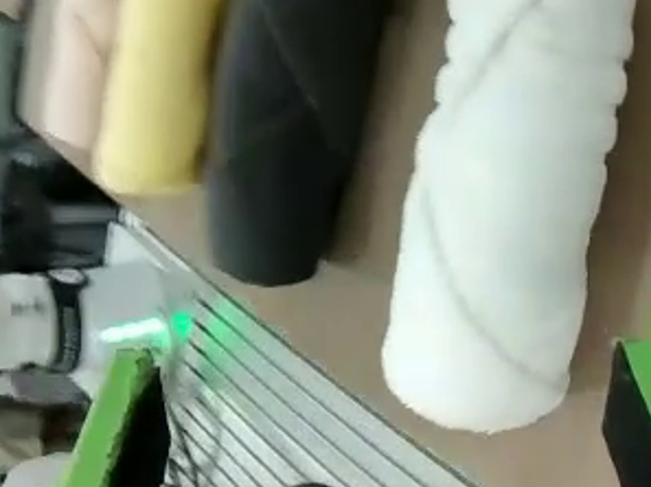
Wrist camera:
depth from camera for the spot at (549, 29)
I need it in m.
It's 0.283 m away.
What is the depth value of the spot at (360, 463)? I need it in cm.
72.1 cm from the camera.
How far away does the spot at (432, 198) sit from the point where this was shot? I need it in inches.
About 13.0 in from the camera.
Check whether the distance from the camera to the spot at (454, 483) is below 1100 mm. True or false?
true
